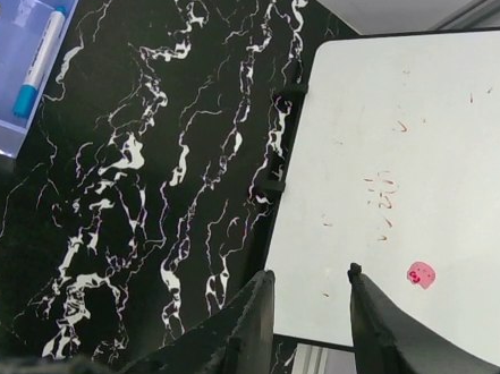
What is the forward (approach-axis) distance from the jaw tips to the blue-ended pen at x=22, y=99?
Around 27.4cm
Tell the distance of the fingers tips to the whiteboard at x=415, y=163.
Around 39.5cm
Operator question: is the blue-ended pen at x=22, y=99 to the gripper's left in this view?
Yes
